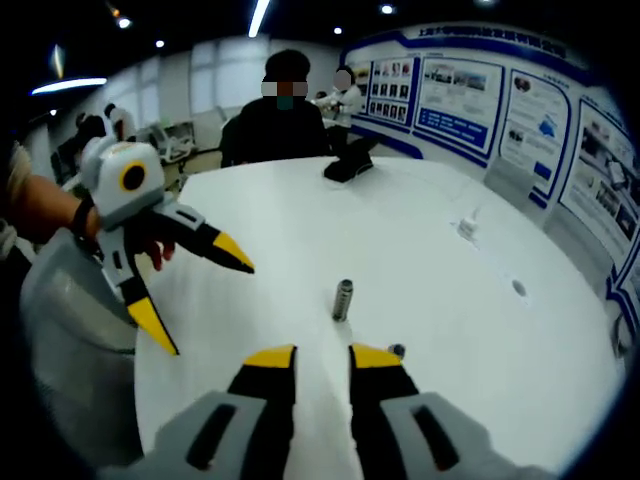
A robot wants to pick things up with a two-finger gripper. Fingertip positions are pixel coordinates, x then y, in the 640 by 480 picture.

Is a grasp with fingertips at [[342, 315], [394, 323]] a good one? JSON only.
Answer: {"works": false, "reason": "finger_hits_object"}

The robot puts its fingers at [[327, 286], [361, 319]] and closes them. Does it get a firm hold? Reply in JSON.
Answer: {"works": true}

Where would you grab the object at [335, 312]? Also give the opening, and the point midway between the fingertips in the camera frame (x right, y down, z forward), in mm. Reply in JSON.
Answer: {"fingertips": [[324, 299], [360, 303]], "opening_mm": 36, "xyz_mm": [20, 56, 210]}

